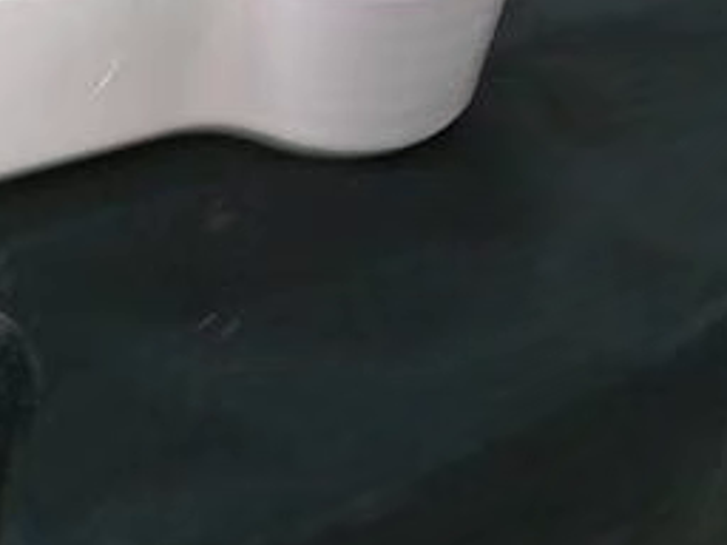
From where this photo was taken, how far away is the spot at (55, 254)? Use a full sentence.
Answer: Relative to the camera, the spot at (55, 254) sits at a depth of 176 millimeters.
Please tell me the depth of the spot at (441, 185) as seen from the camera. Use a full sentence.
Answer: The picture puts the spot at (441, 185) at a depth of 203 millimeters.
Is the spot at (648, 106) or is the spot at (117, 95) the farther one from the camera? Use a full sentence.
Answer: Between the spot at (648, 106) and the spot at (117, 95), the more distant from the lens is the spot at (648, 106).
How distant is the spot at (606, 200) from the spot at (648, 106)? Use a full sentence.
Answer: A straight line from the spot at (648, 106) to the spot at (606, 200) would be 31 millimeters long.
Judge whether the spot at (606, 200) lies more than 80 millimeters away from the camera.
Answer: Yes
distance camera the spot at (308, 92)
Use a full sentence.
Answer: Along the camera's viewing axis, the spot at (308, 92) is 191 millimeters out.
